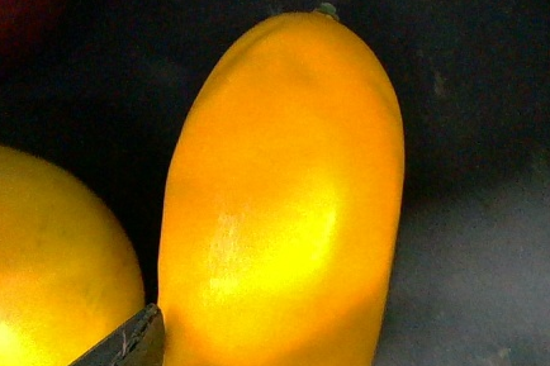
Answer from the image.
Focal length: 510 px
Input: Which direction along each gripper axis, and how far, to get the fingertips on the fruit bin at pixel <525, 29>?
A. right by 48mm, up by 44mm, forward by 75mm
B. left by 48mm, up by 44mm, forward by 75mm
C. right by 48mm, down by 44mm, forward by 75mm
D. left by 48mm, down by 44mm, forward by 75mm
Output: A.
